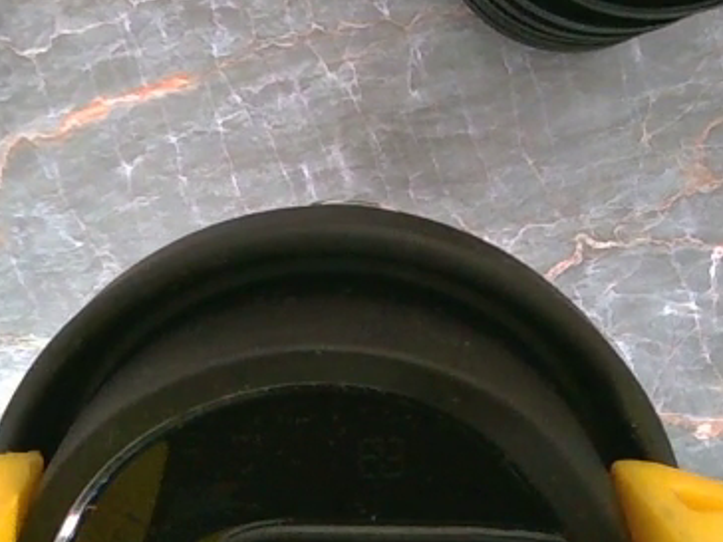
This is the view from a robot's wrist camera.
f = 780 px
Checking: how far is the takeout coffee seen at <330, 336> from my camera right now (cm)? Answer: I'd estimate 7.9 centimetres.
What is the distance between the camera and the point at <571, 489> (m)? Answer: Close to 0.080 metres.
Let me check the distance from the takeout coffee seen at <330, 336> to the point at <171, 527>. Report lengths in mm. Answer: It comes to 28 millimetres.
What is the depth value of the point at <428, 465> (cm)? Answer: 8.4 centimetres, roughly.
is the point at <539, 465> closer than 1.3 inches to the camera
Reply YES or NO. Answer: NO.
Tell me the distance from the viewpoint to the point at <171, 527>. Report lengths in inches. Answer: Close to 3.3 inches.
